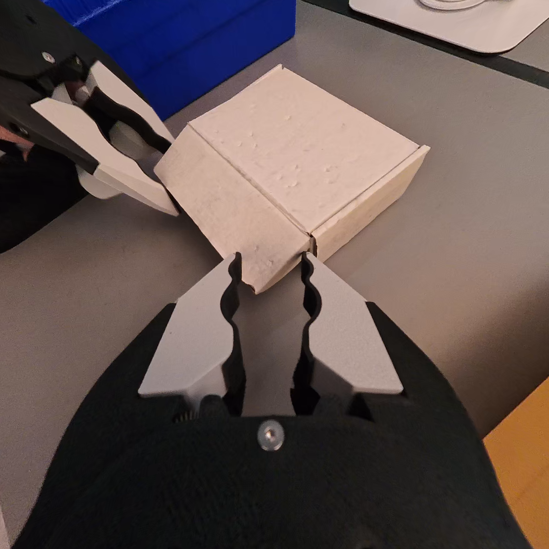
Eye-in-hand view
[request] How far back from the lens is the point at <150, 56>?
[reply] It's about 9.3 in away.
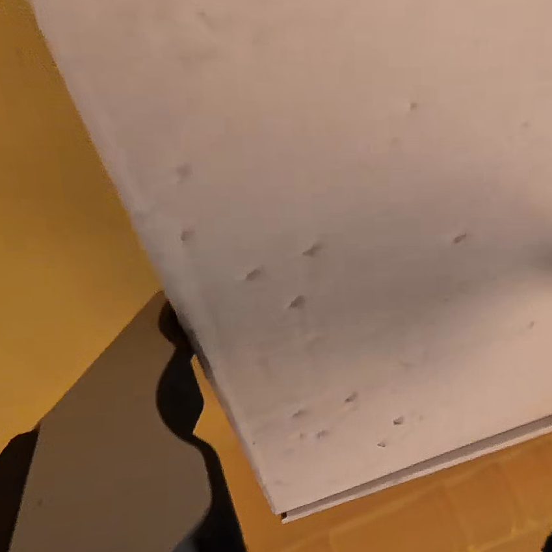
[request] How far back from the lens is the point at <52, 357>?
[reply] It's about 7.1 in away.
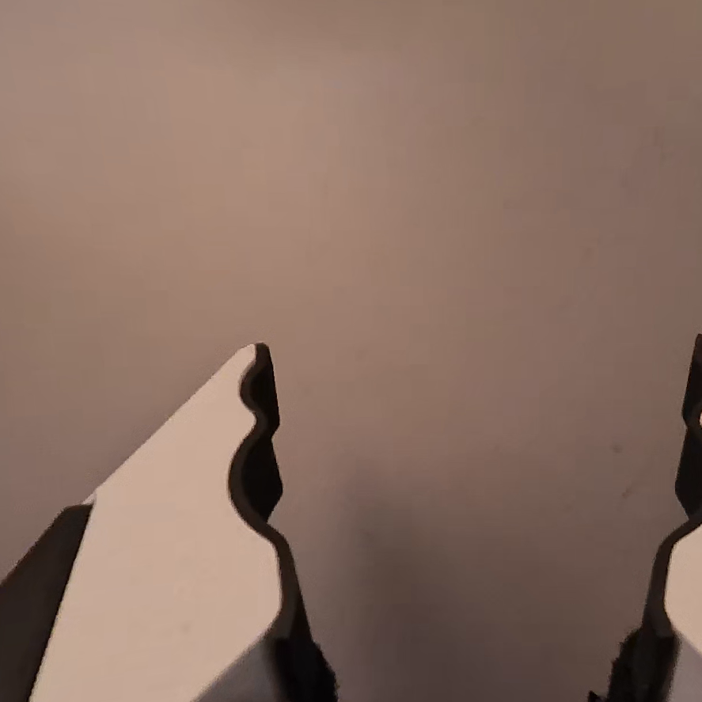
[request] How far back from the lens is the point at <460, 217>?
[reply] It's about 8.6 in away.
